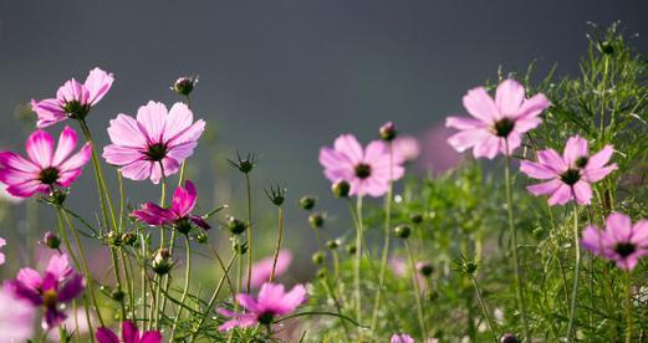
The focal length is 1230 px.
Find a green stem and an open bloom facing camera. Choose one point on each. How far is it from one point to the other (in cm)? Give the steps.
Green stem: at (185, 285), depth ≈ 88.6 cm
Open bloom facing camera: at (153, 141), depth ≈ 91.9 cm
Offset across the image ≈ 10.9 cm
Depth offset = 91.9 - 88.6 = 3.3 cm
Straight-line distance = √(offset across the image² + depth offset²) = √(10.9² + 3.3²) = 11.4 cm
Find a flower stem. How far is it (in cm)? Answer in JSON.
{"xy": [386, 244], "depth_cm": 100.4}
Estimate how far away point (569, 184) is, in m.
0.876
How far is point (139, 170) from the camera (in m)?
0.947
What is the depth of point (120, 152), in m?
0.918
